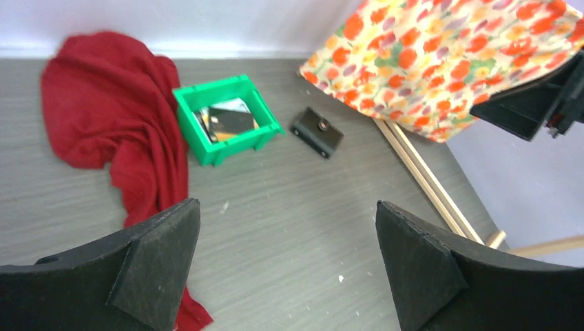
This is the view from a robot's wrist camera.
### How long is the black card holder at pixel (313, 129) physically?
I'd guess 10.1cm.

